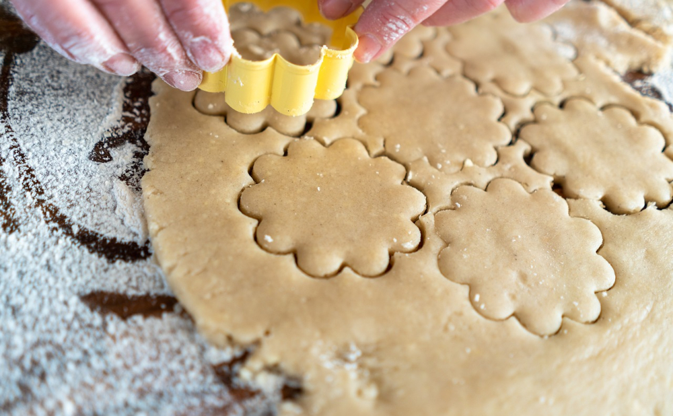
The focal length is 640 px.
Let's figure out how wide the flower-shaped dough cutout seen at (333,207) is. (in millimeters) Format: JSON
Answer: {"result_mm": 60}
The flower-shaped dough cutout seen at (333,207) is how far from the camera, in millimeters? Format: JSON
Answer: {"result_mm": 214}
